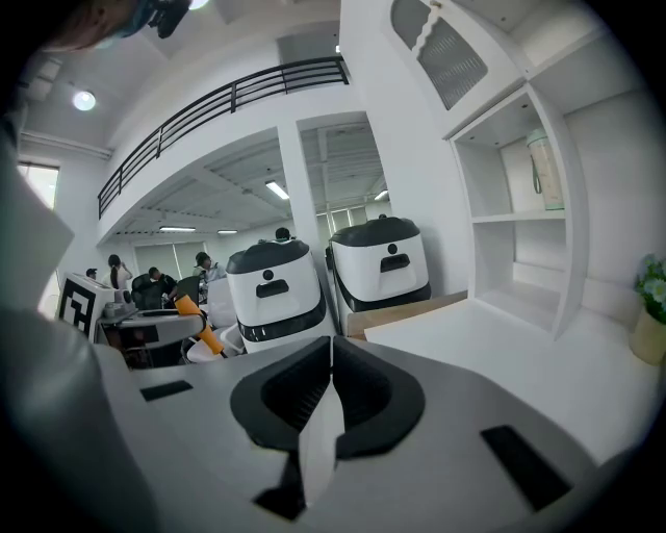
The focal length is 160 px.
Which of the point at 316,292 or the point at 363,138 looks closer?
the point at 316,292

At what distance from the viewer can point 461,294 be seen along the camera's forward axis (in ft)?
1.915

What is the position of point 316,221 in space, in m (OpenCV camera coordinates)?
(-0.177, -0.408, 1.502)

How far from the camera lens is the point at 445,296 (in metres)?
0.604

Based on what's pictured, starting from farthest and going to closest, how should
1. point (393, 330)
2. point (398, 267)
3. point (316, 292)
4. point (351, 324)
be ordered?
point (316, 292) → point (398, 267) → point (351, 324) → point (393, 330)

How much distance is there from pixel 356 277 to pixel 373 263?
0.360ft

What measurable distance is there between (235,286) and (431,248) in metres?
1.194

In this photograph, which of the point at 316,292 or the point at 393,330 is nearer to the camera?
the point at 393,330

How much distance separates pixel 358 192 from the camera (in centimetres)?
505.3

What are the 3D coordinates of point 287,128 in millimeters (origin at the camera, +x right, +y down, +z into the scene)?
(-484, -1377, 1289)

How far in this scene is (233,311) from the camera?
1167 millimetres

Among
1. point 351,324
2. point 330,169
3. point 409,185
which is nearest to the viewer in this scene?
point 351,324

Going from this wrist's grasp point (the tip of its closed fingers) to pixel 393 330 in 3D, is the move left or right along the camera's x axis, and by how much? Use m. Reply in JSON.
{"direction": "right", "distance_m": 0.164}

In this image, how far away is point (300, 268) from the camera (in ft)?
2.690

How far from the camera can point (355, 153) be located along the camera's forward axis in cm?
257.0

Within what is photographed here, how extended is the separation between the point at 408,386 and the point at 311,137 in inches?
102.71

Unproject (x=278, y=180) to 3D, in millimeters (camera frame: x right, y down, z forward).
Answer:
(-1124, -1636, 2825)

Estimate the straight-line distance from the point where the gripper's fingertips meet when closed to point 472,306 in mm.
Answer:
496

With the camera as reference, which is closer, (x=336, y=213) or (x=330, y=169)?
(x=330, y=169)

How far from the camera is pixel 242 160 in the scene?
6.611ft

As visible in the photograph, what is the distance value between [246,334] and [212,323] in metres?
0.805

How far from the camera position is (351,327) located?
0.578 m

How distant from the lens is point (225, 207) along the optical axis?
359.5 centimetres

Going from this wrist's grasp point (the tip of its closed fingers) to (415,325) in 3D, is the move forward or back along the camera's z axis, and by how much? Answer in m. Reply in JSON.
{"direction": "forward", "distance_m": 0.276}

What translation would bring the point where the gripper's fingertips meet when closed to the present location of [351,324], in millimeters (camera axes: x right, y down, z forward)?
(71, 189, 489)

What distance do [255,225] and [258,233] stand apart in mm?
333

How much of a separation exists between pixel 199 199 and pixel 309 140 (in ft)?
8.699
